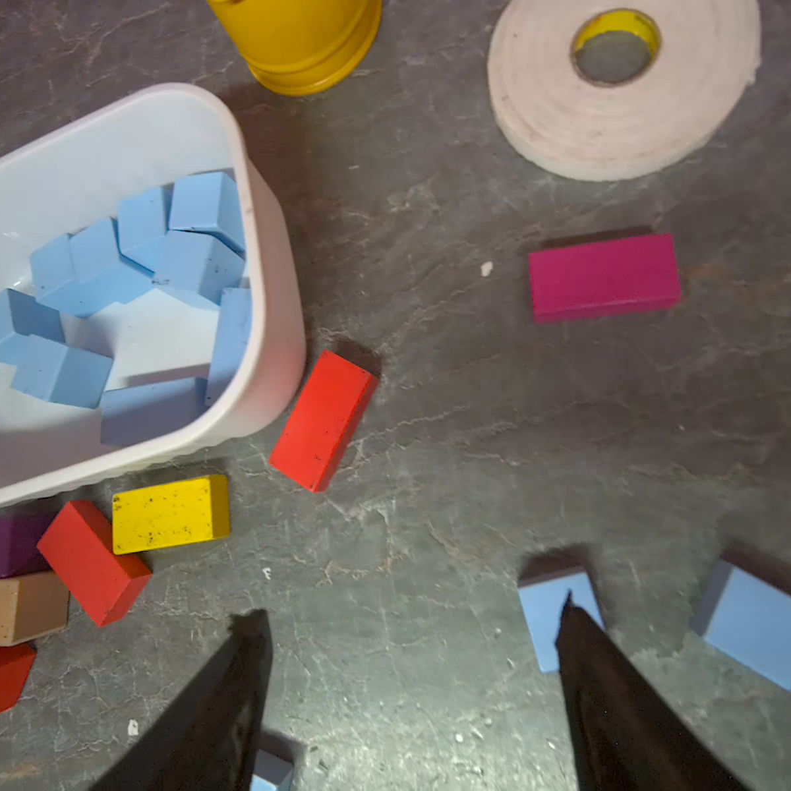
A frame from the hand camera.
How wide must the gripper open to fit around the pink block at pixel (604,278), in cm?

3.1 centimetres

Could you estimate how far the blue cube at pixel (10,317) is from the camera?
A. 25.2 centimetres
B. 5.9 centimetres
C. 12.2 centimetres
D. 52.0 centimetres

A

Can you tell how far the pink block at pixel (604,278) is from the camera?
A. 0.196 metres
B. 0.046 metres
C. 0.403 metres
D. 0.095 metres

A

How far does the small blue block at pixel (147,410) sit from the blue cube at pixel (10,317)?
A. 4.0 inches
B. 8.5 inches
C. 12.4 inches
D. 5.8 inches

A

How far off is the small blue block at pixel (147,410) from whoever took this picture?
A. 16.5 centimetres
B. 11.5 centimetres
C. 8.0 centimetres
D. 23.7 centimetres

D

